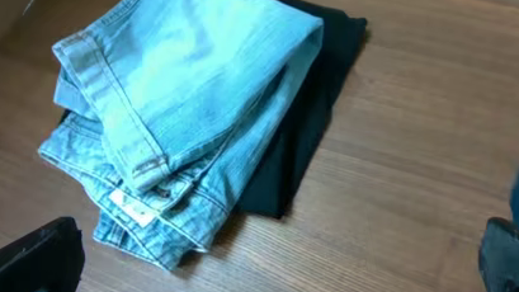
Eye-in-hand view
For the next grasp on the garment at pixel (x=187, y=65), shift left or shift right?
Left
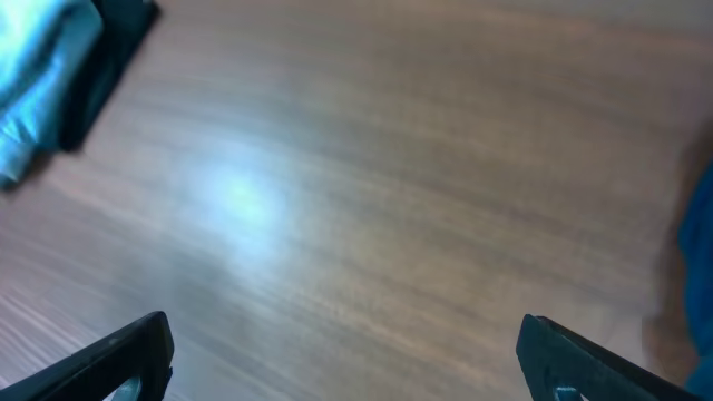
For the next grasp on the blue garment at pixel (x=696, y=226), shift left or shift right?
Right
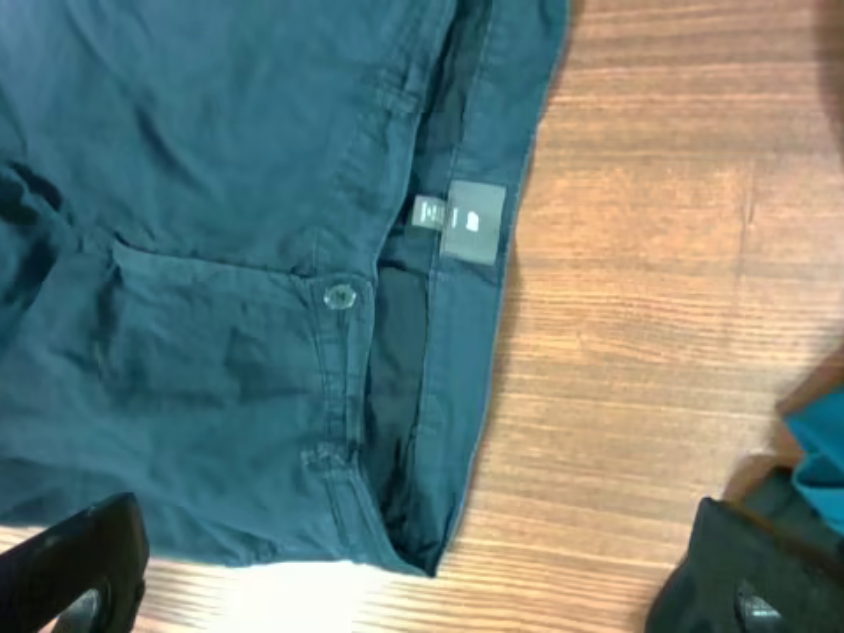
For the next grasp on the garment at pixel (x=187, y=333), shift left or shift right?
Left
